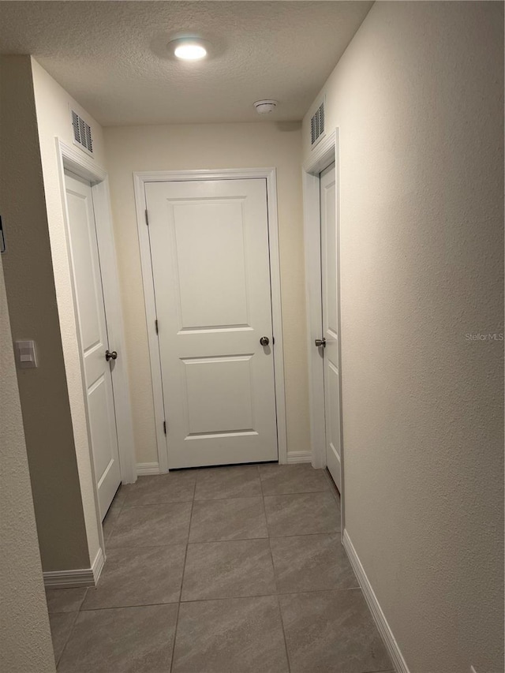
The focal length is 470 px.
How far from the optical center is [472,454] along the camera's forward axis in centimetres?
113

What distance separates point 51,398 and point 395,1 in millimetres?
1975

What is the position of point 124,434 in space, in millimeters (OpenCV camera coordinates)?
(-886, 676, 3271)

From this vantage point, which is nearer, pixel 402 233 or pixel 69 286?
pixel 402 233

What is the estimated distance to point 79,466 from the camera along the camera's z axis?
222cm

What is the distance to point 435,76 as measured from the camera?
3.93ft

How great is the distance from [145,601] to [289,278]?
82.0 inches

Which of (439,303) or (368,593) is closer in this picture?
(439,303)

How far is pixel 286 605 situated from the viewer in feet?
6.84

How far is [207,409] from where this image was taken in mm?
3400

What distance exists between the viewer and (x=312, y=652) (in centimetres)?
184

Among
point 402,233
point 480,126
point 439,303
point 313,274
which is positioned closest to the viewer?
point 480,126

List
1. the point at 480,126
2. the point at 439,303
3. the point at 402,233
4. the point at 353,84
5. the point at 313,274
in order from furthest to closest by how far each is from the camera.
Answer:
the point at 313,274
the point at 353,84
the point at 402,233
the point at 439,303
the point at 480,126

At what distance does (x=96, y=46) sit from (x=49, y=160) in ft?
1.65

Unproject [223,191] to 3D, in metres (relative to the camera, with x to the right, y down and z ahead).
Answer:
(-0.19, -0.96, 3.15)

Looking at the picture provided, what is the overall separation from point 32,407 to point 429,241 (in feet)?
5.89

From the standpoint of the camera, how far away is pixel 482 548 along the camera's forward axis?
111 cm

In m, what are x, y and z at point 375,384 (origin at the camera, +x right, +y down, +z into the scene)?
(0.48, 0.19, 1.83)

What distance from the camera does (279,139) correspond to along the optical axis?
10.2 feet

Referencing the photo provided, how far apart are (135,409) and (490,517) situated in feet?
8.67

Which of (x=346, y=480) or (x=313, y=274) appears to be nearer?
(x=346, y=480)

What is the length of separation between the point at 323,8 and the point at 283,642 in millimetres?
2369

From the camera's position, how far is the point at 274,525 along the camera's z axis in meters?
2.69
